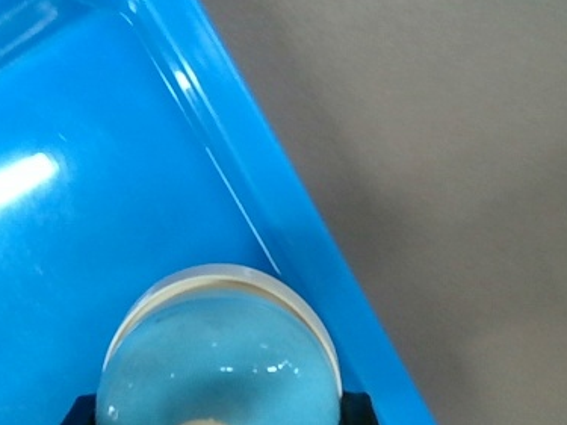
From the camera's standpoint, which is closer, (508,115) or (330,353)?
(330,353)

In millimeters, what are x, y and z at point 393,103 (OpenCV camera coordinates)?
(37, -36, 197)

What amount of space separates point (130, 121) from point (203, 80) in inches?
1.71

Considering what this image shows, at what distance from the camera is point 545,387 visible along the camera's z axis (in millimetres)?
216

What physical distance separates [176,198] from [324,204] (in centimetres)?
5.1

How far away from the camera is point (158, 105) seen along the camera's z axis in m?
0.196

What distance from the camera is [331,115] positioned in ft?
0.649

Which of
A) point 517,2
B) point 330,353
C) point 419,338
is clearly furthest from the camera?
point 419,338

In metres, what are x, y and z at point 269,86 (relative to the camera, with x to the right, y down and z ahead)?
(-0.005, -0.042, 0.196)

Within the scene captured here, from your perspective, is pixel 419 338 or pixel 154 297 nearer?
pixel 154 297

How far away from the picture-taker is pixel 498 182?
20.1 cm

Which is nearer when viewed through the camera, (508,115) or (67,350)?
(508,115)

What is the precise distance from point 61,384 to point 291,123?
0.431ft

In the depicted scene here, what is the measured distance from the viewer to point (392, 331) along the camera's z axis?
0.699 ft

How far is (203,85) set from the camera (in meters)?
0.166

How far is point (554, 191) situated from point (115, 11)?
0.159 m

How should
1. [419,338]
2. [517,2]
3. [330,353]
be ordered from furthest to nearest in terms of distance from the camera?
[419,338]
[517,2]
[330,353]

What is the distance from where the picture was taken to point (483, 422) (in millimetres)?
220

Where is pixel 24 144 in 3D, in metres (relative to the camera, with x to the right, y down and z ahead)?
(-0.090, -0.024, 0.200)

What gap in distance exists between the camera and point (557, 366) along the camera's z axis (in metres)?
0.214

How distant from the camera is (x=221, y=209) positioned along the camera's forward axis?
20.3 centimetres

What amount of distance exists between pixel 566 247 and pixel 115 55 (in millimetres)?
167
